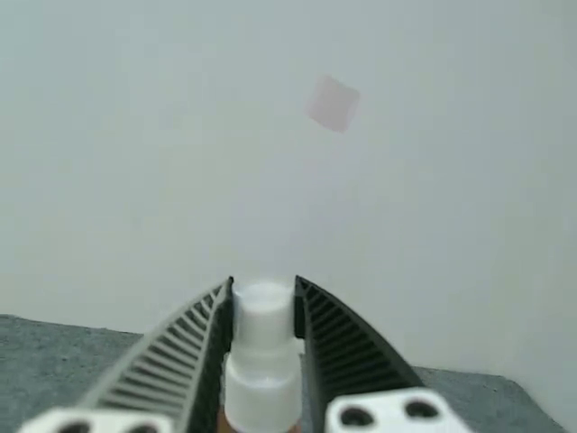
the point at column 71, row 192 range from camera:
46 centimetres
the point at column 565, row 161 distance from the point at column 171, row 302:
57 centimetres
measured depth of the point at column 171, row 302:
53 centimetres
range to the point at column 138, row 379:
8 centimetres
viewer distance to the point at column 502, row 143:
55 centimetres
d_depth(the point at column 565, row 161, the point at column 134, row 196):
9 centimetres
